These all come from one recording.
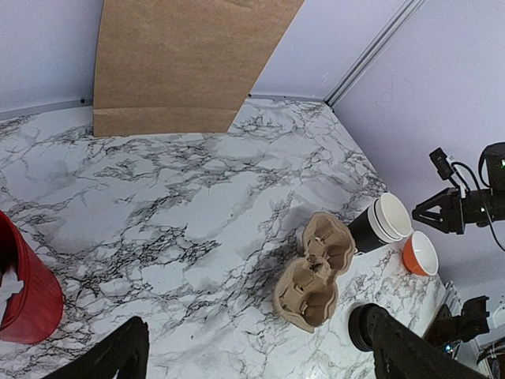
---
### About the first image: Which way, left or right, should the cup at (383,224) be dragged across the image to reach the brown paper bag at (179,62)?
left

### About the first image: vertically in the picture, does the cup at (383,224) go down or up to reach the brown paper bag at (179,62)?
up

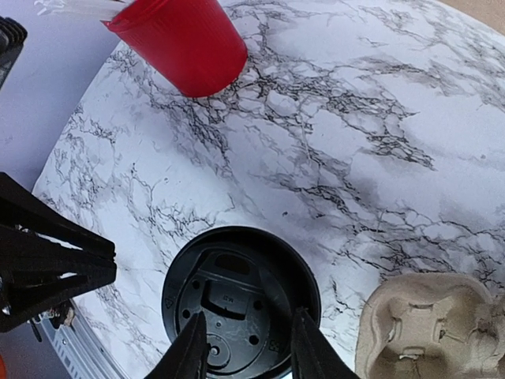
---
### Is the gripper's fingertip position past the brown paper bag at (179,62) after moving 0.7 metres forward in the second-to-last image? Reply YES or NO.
YES

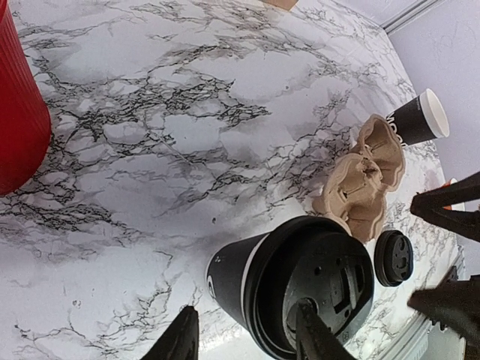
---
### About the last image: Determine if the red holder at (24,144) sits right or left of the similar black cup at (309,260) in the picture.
left

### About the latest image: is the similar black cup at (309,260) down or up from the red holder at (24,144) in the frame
down

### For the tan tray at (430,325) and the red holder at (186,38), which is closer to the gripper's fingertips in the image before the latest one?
tan tray

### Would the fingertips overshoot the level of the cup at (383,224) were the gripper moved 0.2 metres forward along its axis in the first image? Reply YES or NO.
NO

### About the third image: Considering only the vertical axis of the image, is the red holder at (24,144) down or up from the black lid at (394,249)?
up

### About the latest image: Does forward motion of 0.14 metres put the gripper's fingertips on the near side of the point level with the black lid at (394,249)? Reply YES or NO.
YES

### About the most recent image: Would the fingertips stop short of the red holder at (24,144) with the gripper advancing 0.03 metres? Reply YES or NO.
YES

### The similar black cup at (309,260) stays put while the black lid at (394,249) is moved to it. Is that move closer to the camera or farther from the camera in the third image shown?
closer

